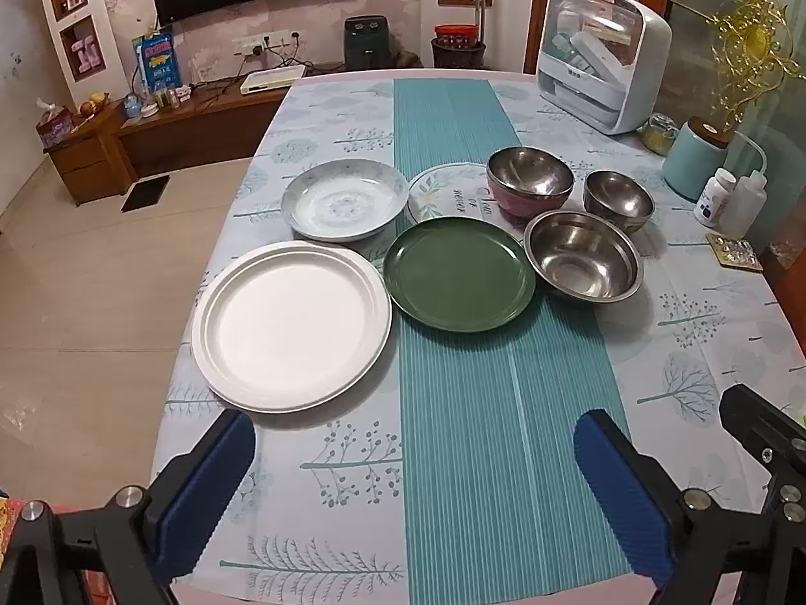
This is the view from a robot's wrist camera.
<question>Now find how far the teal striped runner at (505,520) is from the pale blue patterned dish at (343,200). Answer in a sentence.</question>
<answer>Going straight from the pale blue patterned dish at (343,200) to the teal striped runner at (505,520) covers 0.457 meters.</answer>
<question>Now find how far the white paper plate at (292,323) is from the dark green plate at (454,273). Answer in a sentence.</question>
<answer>Taking depth into account, the dark green plate at (454,273) and the white paper plate at (292,323) are 0.195 meters apart.</answer>
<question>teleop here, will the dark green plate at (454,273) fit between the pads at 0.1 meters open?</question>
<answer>Nope.</answer>
